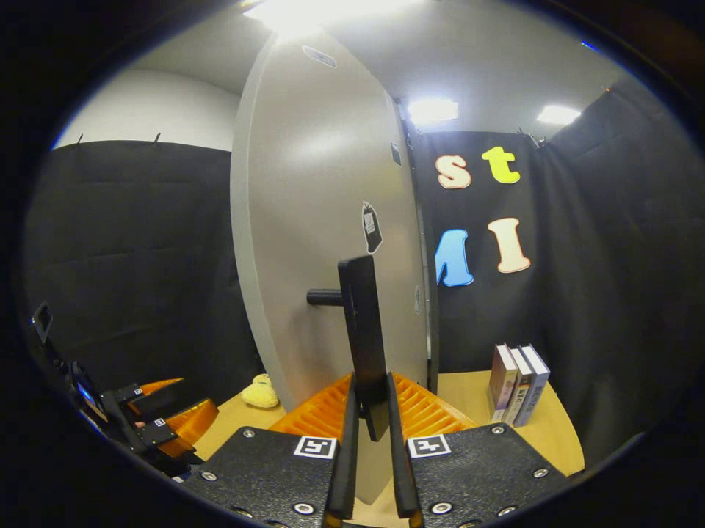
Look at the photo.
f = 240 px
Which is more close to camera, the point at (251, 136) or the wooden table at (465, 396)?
The point at (251, 136)
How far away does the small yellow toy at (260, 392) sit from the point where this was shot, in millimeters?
Approximately 586 millimeters
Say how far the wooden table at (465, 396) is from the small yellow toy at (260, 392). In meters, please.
Approximately 0.642 meters
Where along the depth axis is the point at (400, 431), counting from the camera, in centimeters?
Approximately 7.1 centimeters
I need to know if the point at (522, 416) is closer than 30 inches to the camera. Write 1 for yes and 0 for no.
1
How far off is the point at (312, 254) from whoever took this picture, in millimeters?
Approximately 141 millimeters
